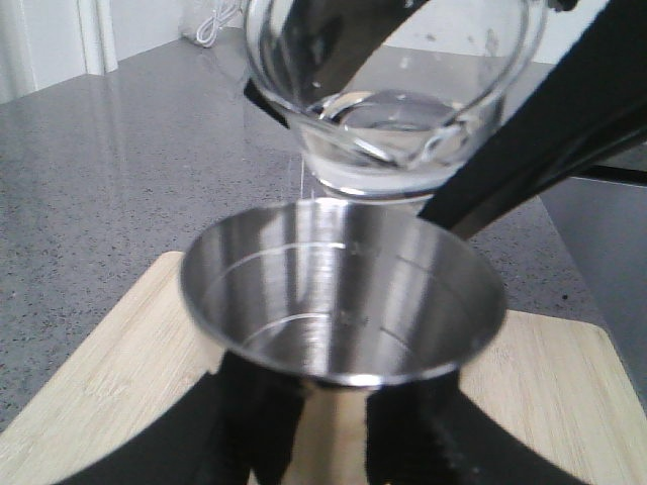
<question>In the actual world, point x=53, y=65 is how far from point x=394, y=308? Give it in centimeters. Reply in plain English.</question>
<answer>I get 74.9 centimetres.</answer>
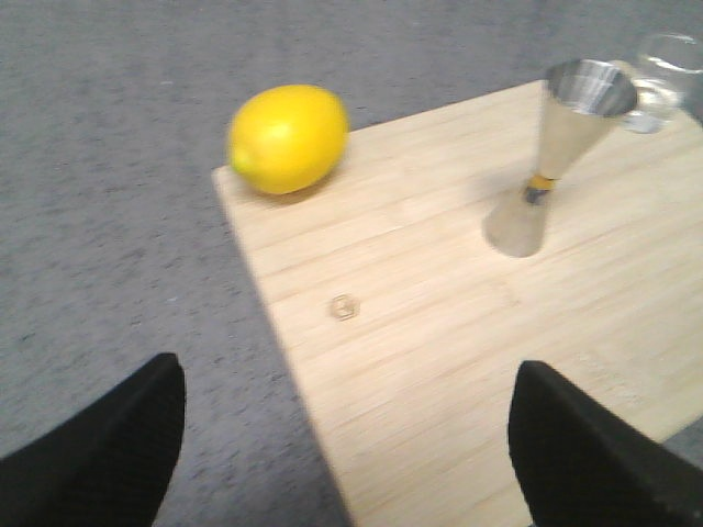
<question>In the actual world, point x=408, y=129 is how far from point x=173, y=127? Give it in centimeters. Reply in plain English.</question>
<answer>I get 18.3 centimetres.</answer>
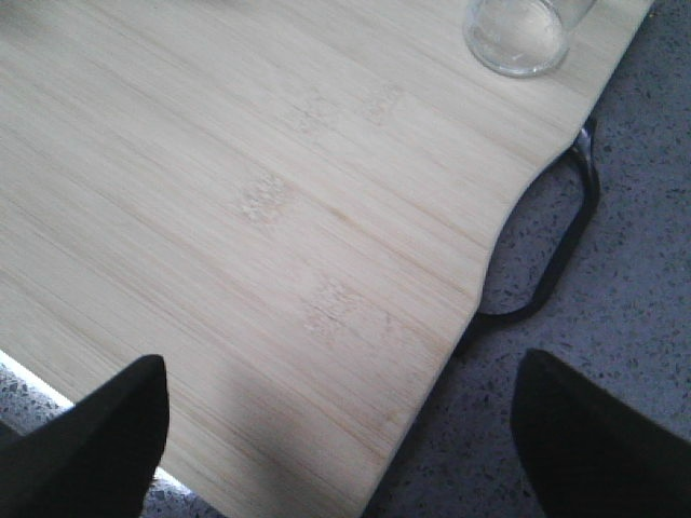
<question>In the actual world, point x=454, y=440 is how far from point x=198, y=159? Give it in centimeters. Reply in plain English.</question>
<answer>I get 13.4 centimetres.</answer>
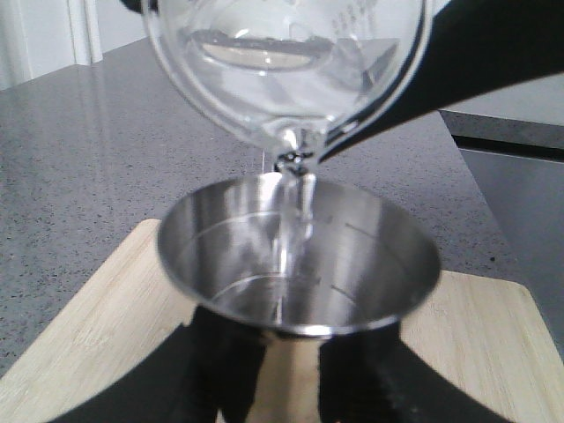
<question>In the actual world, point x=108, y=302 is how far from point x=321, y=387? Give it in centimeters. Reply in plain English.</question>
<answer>I get 21.6 centimetres.</answer>
